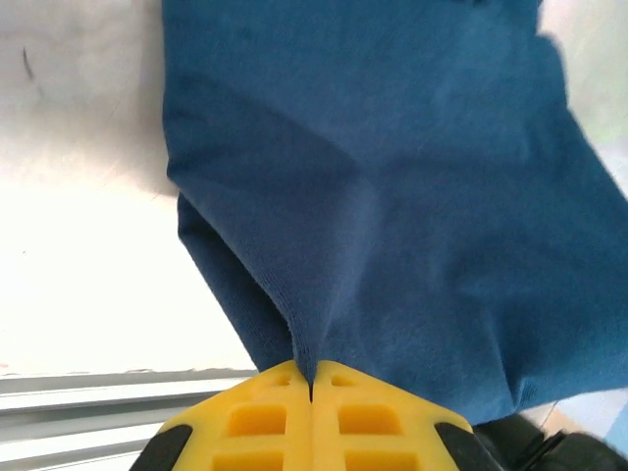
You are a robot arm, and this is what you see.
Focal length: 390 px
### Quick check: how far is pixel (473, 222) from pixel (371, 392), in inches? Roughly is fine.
7 inches

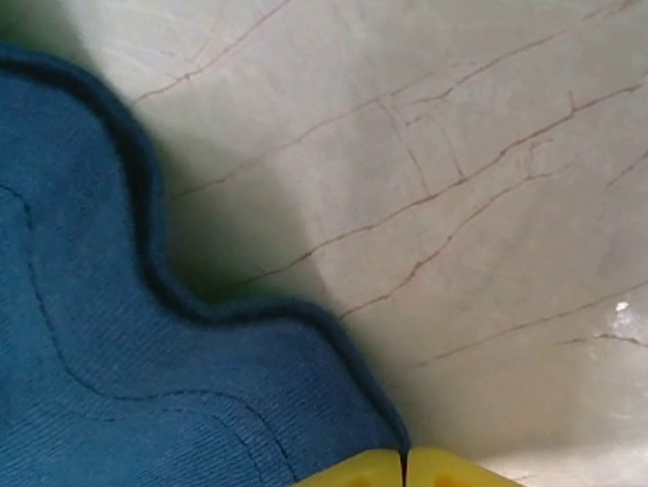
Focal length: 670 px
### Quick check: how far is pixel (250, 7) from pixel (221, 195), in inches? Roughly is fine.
1 inch

